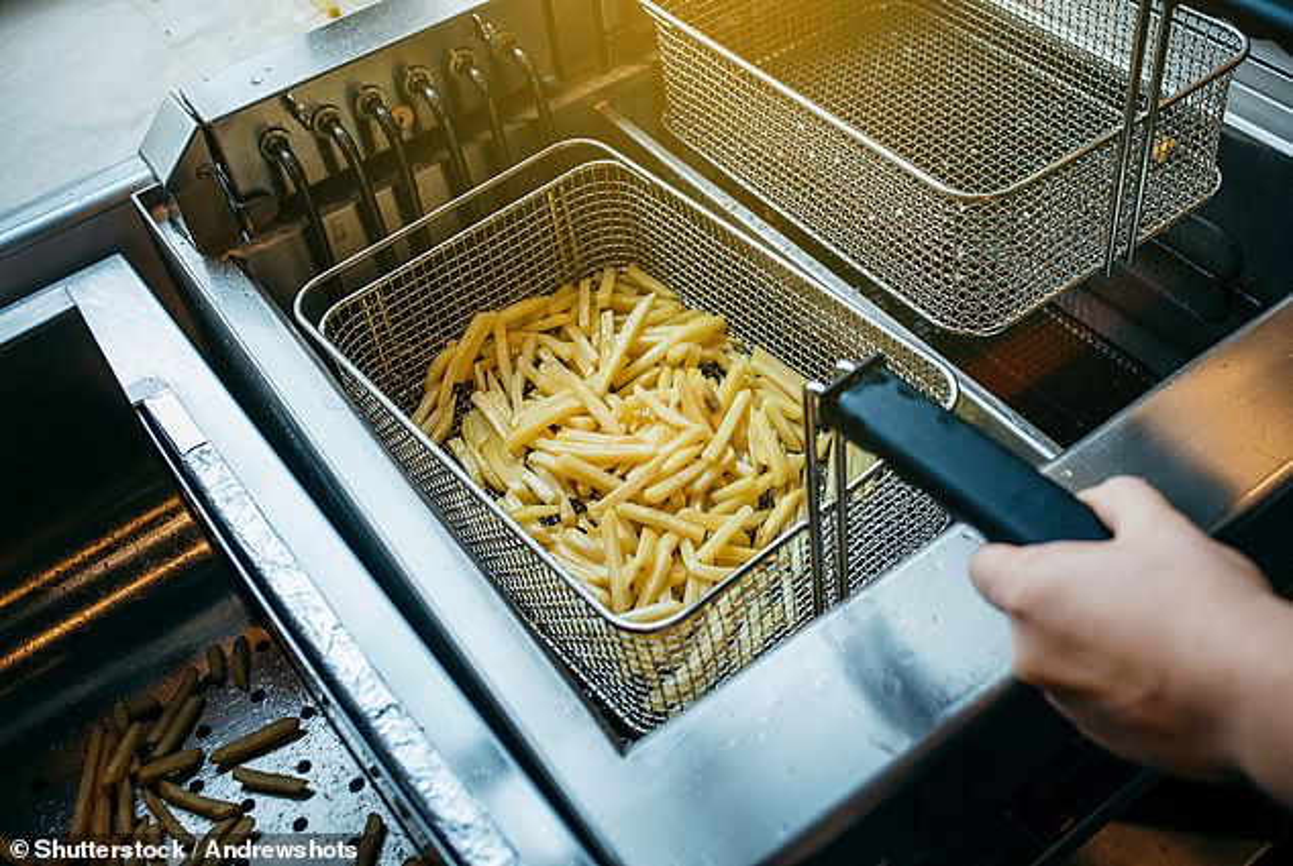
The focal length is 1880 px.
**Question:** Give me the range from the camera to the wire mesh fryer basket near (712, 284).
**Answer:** 96.0 cm.

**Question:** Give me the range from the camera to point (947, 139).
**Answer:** 96.7 cm.

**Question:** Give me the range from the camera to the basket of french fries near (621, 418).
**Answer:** 91.2 cm.

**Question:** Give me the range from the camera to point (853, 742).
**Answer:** 70.1 cm.

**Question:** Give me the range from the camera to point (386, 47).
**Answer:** 92.6 cm.

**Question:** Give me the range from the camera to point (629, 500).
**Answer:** 87.4 cm.

